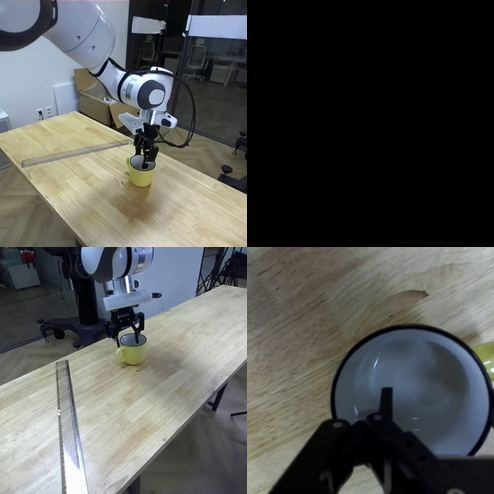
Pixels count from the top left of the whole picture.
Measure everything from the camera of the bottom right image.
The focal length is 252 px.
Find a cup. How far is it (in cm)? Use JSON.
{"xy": [415, 374], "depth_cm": 21.7}
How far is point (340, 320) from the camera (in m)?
0.228
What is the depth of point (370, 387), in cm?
21.5
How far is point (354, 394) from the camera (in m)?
0.180
